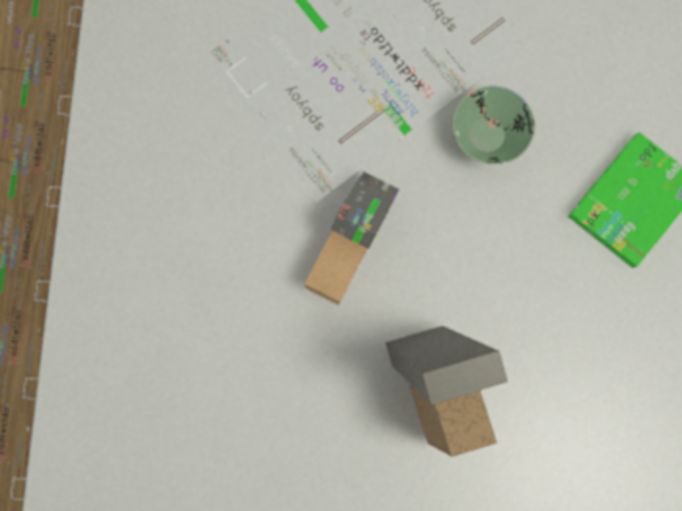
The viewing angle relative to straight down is 10 degrees.
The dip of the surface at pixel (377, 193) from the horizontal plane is 35 degrees.
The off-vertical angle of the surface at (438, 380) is 79 degrees.
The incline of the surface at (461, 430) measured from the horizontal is 0 degrees.
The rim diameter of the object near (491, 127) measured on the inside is 0.083 m.
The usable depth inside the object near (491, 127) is 0.030 m.
